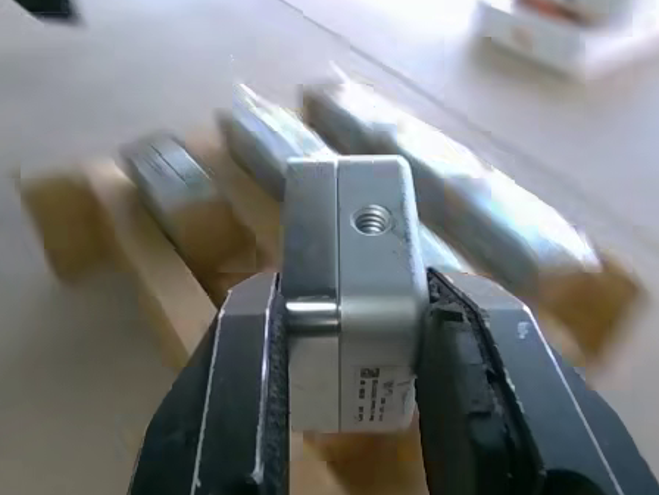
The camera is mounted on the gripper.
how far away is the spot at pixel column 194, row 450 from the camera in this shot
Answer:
60 mm
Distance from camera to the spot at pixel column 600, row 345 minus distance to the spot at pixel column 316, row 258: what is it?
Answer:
100 mm
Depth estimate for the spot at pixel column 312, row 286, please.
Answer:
90 mm
